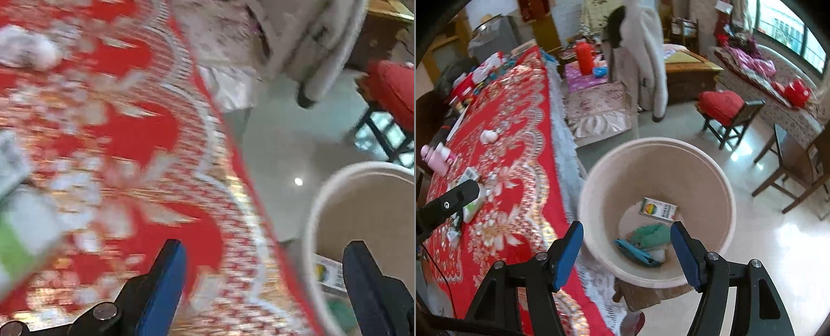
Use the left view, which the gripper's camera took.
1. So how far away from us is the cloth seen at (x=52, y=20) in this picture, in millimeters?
348 mm.
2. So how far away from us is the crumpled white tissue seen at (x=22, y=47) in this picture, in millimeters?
280 mm.
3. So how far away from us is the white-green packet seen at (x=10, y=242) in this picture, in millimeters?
185 mm.
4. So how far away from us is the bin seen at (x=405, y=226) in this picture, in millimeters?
411 mm.
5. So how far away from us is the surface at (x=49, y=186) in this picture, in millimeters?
236 mm.
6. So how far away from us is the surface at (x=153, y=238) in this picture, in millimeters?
228 mm.
